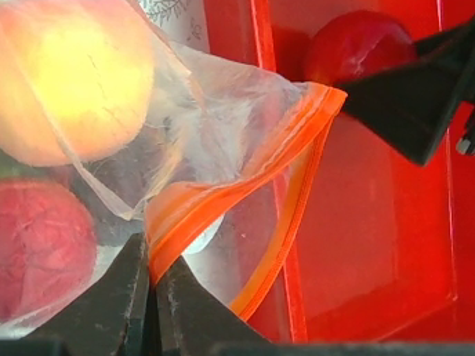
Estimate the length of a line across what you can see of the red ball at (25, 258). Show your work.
Real span ≈ 5.5 cm
Endpoints: (2, 181), (41, 308)
Apparent span = sqrt((41 - 2)^2 + (308 - 181)^2) = 133 px
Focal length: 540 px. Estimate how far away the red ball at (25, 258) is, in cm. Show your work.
Distance = focal length * real span / apparent span = 540 * 5.5 / 133 = 22.3 cm
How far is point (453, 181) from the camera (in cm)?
51.4
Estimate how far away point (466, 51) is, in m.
0.294
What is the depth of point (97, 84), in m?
0.218
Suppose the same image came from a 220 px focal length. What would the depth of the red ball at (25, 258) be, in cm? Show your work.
Distance = focal length * real span / apparent span = 220 * 5.5 / 133 = 9.1 cm
